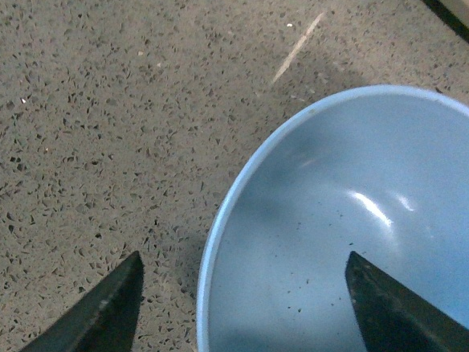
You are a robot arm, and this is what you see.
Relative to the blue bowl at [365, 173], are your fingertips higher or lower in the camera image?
Lower.

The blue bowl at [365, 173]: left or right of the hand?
Right.

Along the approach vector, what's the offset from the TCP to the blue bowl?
4.9 centimeters.

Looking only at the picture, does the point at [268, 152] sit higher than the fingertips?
Yes.

